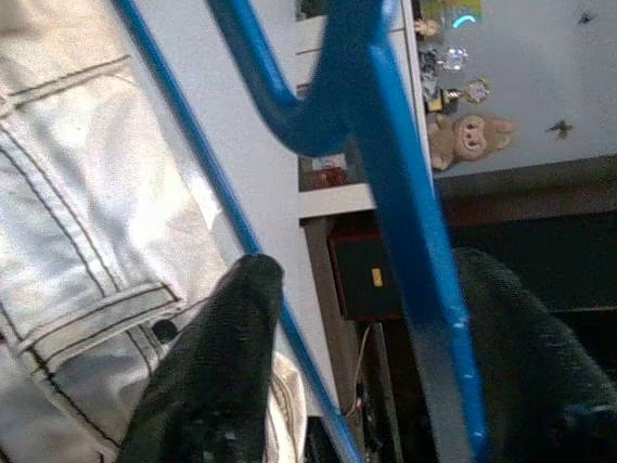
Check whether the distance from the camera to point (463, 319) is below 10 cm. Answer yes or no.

Yes

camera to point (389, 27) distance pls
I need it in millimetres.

61 mm

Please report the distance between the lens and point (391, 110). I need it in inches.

2.4 in

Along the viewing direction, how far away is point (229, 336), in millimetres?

72 mm

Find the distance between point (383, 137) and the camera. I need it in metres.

0.061 m

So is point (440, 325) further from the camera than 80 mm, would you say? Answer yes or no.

No

